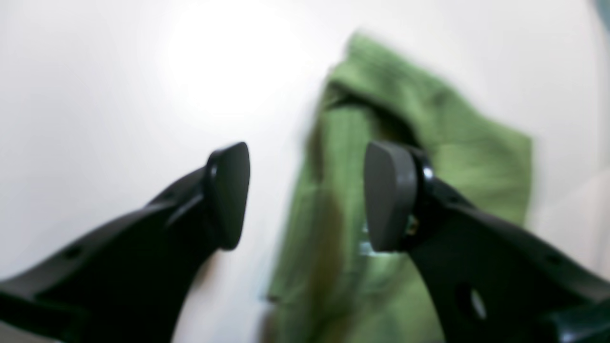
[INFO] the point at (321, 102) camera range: 194mm
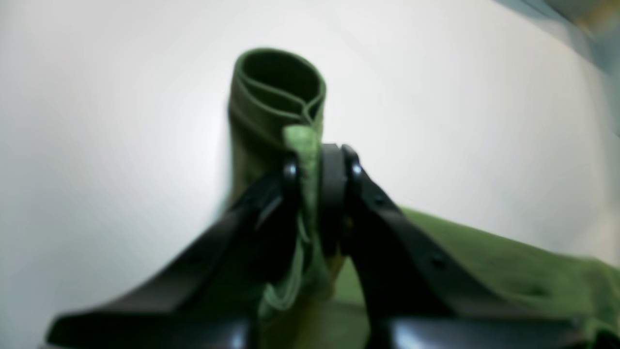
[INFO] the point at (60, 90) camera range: 222mm
